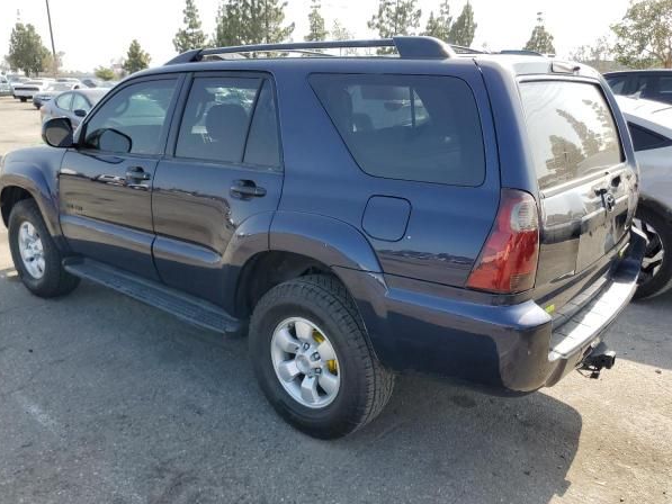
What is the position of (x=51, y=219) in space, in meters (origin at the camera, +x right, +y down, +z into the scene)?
(-2.12, -0.24, 4.30)

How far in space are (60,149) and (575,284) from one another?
3573 millimetres

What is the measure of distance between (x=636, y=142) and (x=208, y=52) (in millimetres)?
3411

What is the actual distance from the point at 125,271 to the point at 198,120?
125 cm

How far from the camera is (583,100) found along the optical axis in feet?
10.2

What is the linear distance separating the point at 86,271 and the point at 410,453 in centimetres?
263

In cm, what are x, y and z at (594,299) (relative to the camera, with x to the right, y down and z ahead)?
(133, 25, 299)

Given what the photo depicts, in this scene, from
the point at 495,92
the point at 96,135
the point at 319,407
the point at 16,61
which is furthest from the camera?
the point at 16,61

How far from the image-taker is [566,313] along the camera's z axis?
8.95 ft

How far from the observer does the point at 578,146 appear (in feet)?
9.22

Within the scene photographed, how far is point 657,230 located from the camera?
4519 mm

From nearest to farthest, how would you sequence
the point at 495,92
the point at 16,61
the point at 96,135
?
the point at 495,92 → the point at 96,135 → the point at 16,61

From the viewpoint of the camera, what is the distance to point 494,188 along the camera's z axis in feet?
7.41

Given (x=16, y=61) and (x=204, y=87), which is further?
(x=16, y=61)

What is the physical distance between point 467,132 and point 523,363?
37.3 inches

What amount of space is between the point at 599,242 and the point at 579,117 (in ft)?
2.12

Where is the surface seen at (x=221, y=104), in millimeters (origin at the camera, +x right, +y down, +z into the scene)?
(-643, -829, 3247)

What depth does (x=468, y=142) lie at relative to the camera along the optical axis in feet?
7.68

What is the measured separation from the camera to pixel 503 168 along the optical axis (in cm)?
225

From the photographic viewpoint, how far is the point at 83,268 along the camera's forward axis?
418 cm

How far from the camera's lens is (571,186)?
259 cm

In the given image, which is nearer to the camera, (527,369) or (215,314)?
(527,369)

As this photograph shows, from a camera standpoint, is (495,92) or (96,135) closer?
(495,92)
